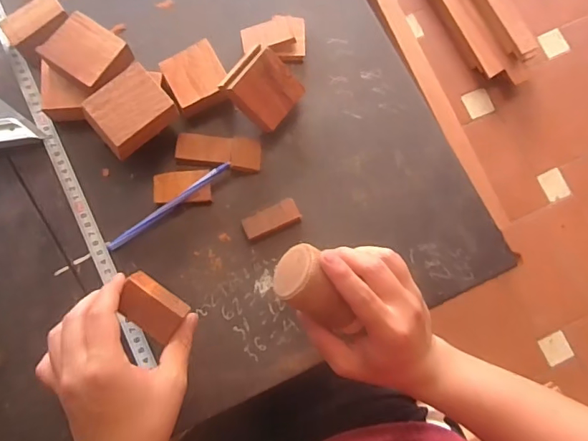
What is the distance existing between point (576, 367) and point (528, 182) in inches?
20.05

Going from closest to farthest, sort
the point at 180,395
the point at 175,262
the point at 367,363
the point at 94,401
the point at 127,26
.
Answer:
the point at 94,401, the point at 180,395, the point at 367,363, the point at 175,262, the point at 127,26

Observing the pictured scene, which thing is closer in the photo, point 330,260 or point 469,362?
point 330,260

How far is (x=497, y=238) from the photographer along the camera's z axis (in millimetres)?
467

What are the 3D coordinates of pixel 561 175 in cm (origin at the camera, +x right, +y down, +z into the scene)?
(75.9, -12.7, 139.2)

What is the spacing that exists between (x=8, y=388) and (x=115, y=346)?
0.17 meters

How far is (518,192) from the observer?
136.8cm

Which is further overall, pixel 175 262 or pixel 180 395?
pixel 175 262

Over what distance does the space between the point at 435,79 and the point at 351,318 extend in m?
1.17

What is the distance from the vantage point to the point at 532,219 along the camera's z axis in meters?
1.35

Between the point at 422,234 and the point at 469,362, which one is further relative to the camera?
the point at 422,234

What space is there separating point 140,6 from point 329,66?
0.702ft

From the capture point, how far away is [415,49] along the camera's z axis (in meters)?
1.42

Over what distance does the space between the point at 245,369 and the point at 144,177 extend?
0.687 ft

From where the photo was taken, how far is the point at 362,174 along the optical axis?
47.4cm

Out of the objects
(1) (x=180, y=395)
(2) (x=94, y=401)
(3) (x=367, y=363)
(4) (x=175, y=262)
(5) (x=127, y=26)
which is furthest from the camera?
(5) (x=127, y=26)

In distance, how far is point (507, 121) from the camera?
141.8 cm

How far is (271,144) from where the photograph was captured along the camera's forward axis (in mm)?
481

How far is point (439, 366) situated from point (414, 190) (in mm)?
165

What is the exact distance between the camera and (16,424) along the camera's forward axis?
0.42m

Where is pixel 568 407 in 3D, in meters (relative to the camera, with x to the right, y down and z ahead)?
(0.229, 0.157, 0.410)

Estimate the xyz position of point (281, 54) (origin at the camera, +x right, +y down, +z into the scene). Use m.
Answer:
(-0.013, -0.170, 0.487)

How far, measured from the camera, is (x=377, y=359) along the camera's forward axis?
390mm
